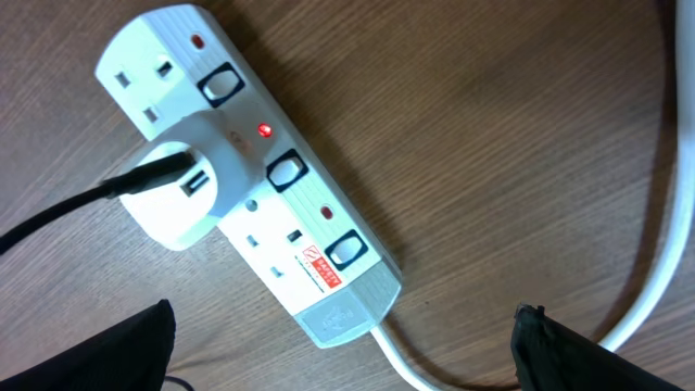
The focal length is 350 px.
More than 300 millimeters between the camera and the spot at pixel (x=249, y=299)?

no

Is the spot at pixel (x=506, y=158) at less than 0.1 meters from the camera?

no

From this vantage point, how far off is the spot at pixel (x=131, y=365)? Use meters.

0.077 meters

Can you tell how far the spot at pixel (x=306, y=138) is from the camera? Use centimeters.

20.1 centimeters

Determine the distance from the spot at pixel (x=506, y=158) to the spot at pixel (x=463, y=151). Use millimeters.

23 millimeters

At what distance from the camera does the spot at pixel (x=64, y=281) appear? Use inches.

10.3 inches

